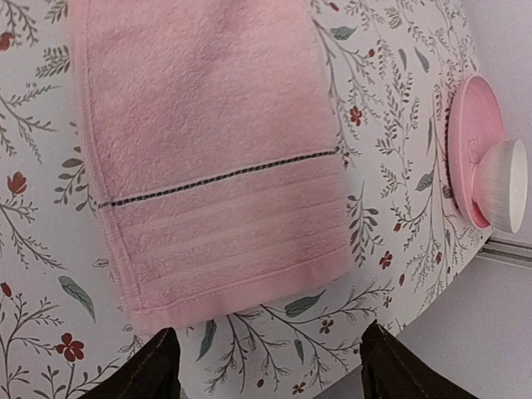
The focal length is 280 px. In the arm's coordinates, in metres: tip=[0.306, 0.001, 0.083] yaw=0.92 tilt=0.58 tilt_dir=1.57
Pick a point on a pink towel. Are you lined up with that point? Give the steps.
Pink towel: at (209, 129)
Spot straight below the gripper: (210, 276)
Offset right in the picture ≈ 0.004 m
Offset up in the picture ≈ 0.084 m
Picture right, in the arm's axes = (cos(yaw), sin(yaw)) = (cos(0.92), sin(0.92)) = (0.606, 0.796)
Picture up, in the arm's axes = (-sin(yaw), cos(yaw)) = (-0.796, 0.606)
Move = offset right * picture right + offset up * picture up = 0.004 * (0.606, 0.796) + 0.084 * (-0.796, 0.606) = (-0.064, 0.054) m
Goal = tip + move = (0.306, 0.001) + (-0.064, 0.054) = (0.242, 0.055) m
Distance to move = sqrt((-0.064)^2 + 0.054^2) = 0.084 m
Lined up (within 0.02 m)? 0.084 >= 0.02, so no
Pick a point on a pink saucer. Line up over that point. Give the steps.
Pink saucer: at (475, 122)
Spot straight below the gripper: (210, 276)
Offset right in the picture ≈ 0.352 m
Offset up in the picture ≈ 0.126 m
Picture right, in the arm's axes = (cos(yaw), sin(yaw)) = (cos(0.92), sin(0.92)) = (0.606, 0.796)
Picture up, in the arm's axes = (-sin(yaw), cos(yaw)) = (-0.796, 0.606)
Move = offset right * picture right + offset up * picture up = 0.352 * (0.606, 0.796) + 0.126 * (-0.796, 0.606) = (0.113, 0.357) m
Goal = tip + move = (0.306, 0.001) + (0.113, 0.357) = (0.419, 0.358) m
Distance to move = sqrt(0.113^2 + 0.357^2) = 0.374 m
Lined up to begin with (within 0.02 m)? 0.374 >= 0.02, so no
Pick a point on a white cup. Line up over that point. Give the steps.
White cup: at (501, 172)
Spot straight below the gripper: (210, 276)
Offset right in the picture ≈ 0.302 m
Offset up in the picture ≈ 0.060 m
Picture right, in the arm's axes = (cos(yaw), sin(yaw)) = (cos(0.92), sin(0.92)) = (0.606, 0.796)
Picture up, in the arm's axes = (-sin(yaw), cos(yaw)) = (-0.796, 0.606)
Move = offset right * picture right + offset up * picture up = 0.302 * (0.606, 0.796) + 0.060 * (-0.796, 0.606) = (0.135, 0.277) m
Goal = tip + move = (0.306, 0.001) + (0.135, 0.277) = (0.441, 0.278) m
Distance to move = sqrt(0.135^2 + 0.277^2) = 0.308 m
Lined up to begin with (within 0.02 m)? 0.308 >= 0.02, so no
